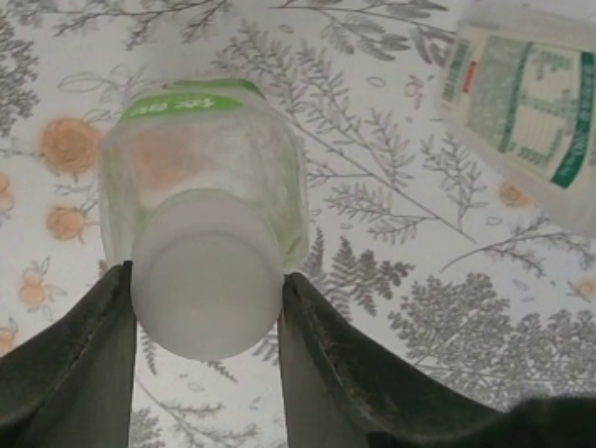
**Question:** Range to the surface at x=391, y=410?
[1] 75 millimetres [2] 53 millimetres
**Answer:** 1

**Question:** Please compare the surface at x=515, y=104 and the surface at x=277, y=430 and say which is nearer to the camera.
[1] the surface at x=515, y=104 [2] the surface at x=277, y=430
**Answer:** 1

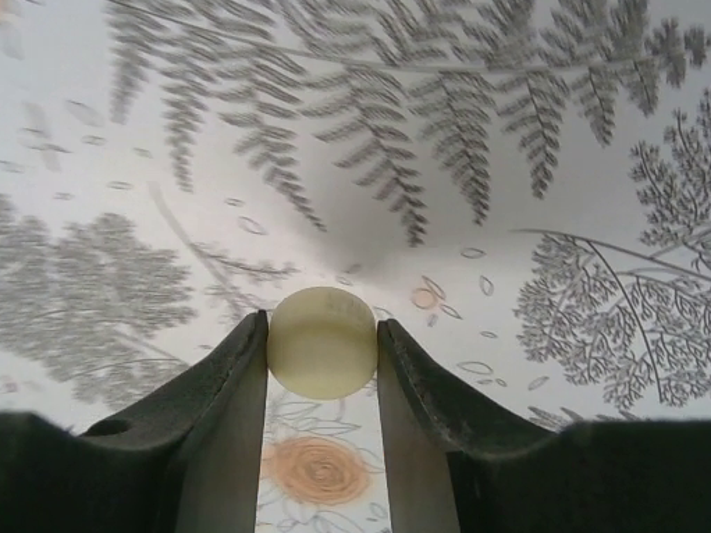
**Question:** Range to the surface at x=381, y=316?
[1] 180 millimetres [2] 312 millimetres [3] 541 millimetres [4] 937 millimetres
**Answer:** 1

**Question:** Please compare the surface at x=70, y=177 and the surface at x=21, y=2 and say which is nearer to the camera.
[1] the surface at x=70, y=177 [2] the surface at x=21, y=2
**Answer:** 2

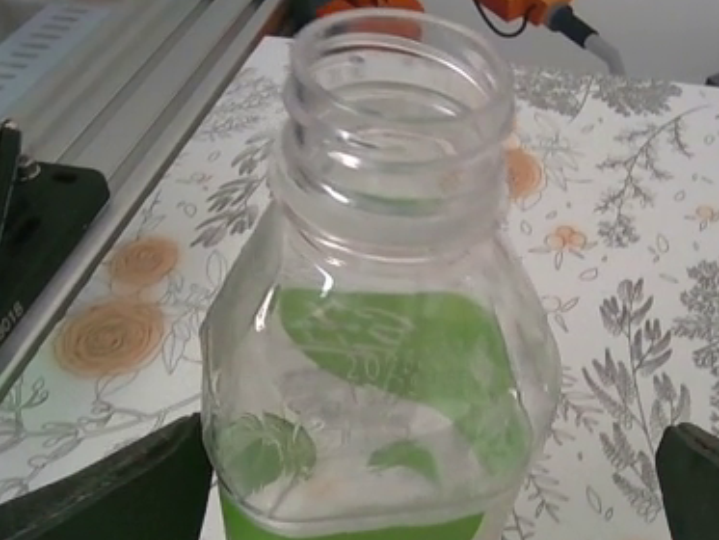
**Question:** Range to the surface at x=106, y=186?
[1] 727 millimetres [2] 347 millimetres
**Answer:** 2

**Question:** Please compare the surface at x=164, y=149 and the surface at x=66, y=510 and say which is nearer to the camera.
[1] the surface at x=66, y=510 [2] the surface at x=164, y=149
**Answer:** 1

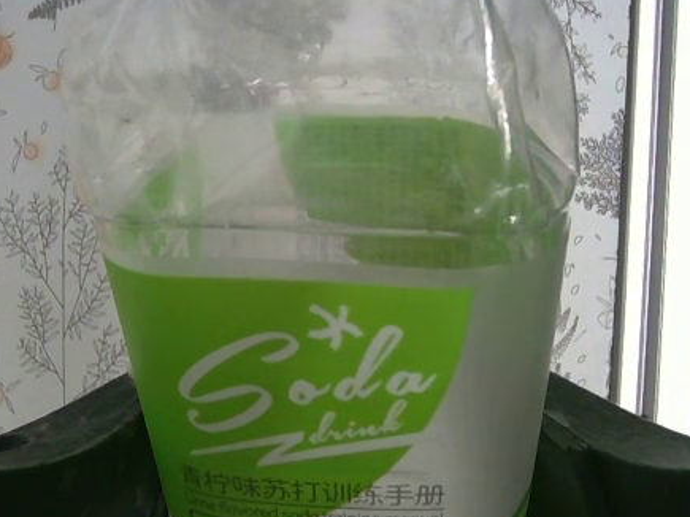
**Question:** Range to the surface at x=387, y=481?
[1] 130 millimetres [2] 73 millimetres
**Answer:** 2

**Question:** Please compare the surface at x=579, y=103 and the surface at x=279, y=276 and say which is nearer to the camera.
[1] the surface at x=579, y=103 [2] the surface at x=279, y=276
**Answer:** 2

